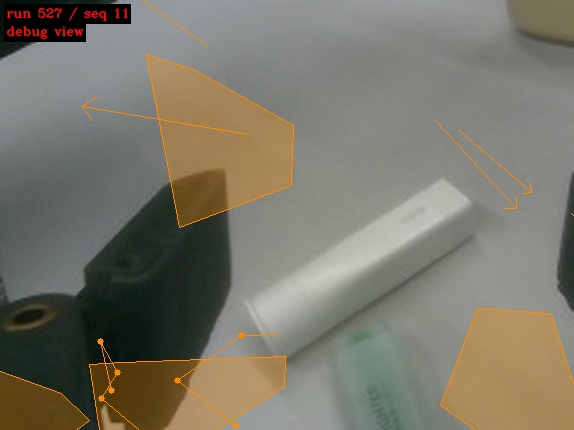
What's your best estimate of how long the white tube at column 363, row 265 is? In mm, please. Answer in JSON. {"value_mm": 87}
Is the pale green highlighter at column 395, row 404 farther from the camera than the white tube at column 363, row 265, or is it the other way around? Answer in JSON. {"value": "white tube"}
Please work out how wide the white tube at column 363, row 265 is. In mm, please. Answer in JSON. {"value_mm": 24}
